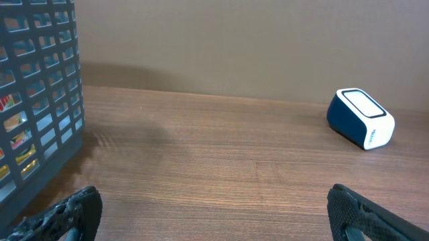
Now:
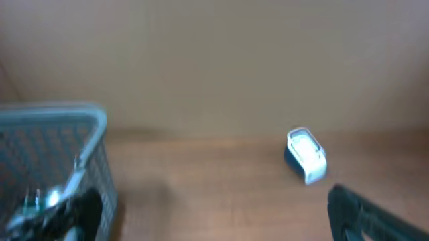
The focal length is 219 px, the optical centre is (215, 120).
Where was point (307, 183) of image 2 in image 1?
[366, 145]
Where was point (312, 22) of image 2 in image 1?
out of view
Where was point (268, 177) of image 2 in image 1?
[306, 137]
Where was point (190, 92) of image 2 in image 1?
[210, 17]
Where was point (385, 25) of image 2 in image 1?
out of view
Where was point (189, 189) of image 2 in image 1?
[193, 136]
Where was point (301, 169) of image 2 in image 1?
[360, 125]
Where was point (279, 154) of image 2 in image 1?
[320, 117]
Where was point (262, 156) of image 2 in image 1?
[295, 117]
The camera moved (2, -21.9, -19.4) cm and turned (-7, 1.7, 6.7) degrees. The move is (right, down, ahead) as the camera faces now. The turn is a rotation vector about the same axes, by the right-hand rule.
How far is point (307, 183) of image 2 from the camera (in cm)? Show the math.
In image 1: (366, 145)
Lens distortion: small
Without the rotation = (366, 145) rotated by (7, -1.7, -6.7) degrees = (357, 101)
Disparity in y = 101 - 183 = -82 px
Pixels from centre = 101 - 120 = -19 px
Depth = (focal length * move down - pixels from centre * move ahead) / disparity = (219 * (-21.9) - (-19) * (-19.4)) / (-82) = (-4796.1 - 368.6) / (-82) = -5164.7 / (-82) = 63.0 cm
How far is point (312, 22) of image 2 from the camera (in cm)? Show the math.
In image 1: out of view, so can't triangulate
Depth by eye: about 58.3 cm
